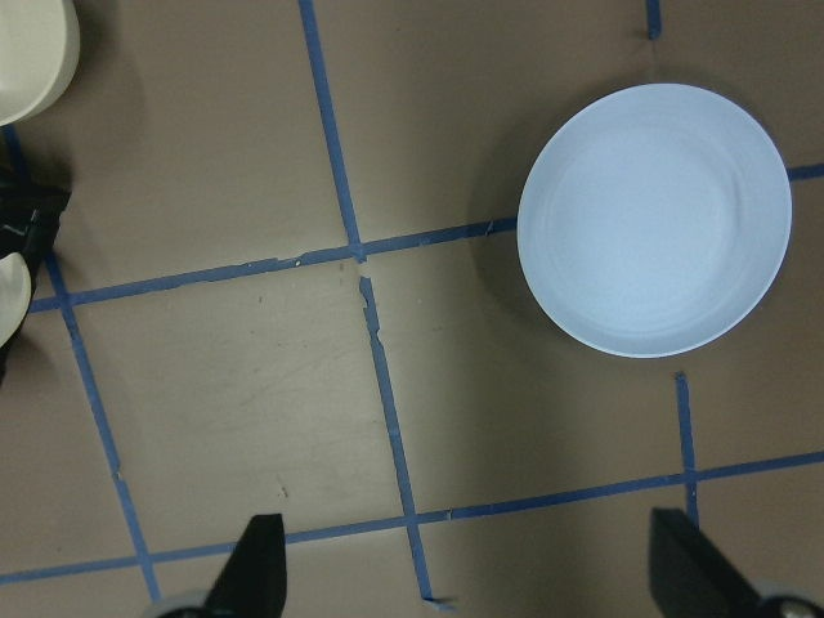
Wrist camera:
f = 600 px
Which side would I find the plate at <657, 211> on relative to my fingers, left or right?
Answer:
Right for the plate at <657, 211>.
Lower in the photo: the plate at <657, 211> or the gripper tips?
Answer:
The gripper tips are lower in the photo.
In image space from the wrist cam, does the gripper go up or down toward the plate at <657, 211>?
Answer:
Up in the wrist-cam view.
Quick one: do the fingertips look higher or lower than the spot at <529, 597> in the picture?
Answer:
In the picture, the fingertips appear higher than the spot at <529, 597>.
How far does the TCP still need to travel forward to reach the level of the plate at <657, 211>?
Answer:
Around 30.4 cm forward.
